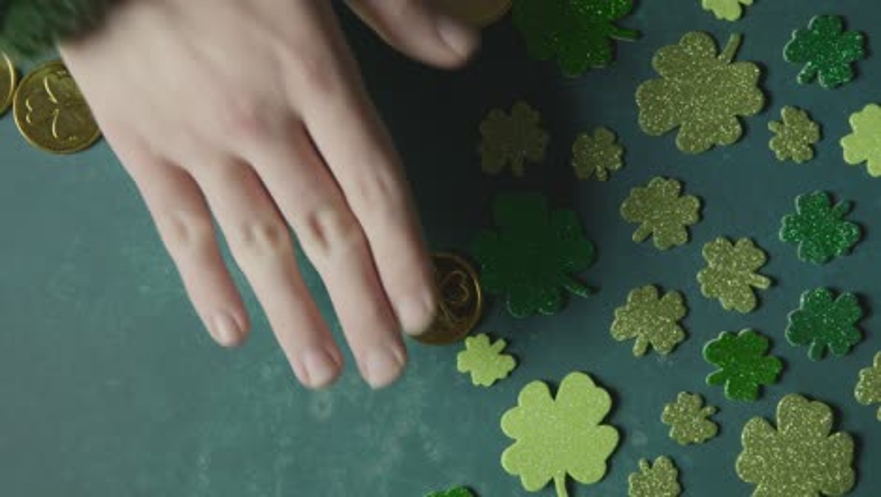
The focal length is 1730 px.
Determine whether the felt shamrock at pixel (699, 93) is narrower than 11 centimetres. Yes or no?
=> yes
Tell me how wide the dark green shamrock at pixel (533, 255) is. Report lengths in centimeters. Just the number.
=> 4.6
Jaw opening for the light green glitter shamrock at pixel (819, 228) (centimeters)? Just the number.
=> 2.9
